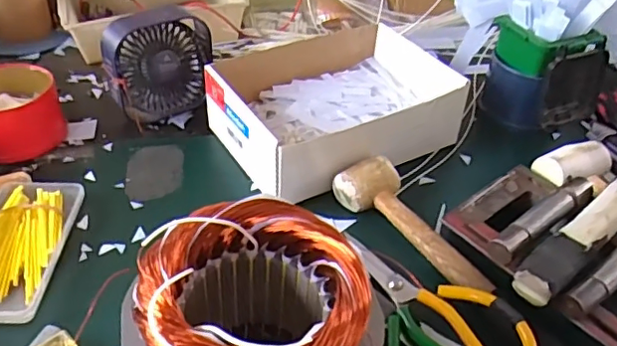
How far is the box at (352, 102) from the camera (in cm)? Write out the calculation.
Edges: (218, 139), (468, 78)
Real size ≈ 28.8 cm
Size in pixels = √((468 - 218)² + (139 - 78)²) = 257 px
Focal length ≈ 570 px
Depth = focal length · real size / size in pixels = 570 · 28.8 / 257 = 63.9 cm
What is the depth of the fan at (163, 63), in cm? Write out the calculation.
Edges: (155, 8), (155, 121)
Real size ≈ 13.0 cm
Size in pixels = 121 - 8 = 113 px
Depth = focal length · real size / size in pixels = 570 · 13.0 / 113 = 65.6 cm
